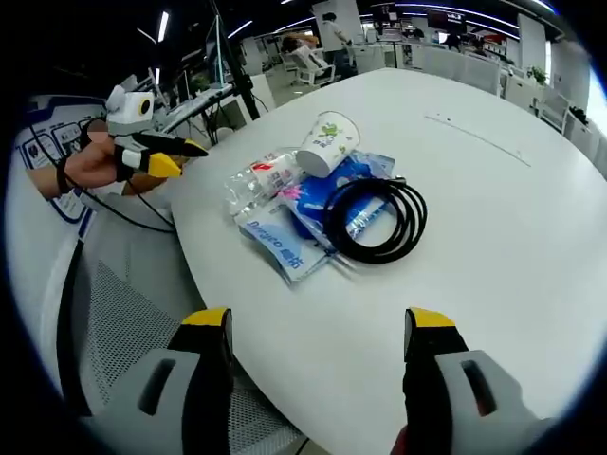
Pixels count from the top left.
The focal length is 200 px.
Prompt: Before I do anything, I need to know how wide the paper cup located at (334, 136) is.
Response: Around 5.6 cm.

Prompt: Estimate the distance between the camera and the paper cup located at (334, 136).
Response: Around 24.1 cm.

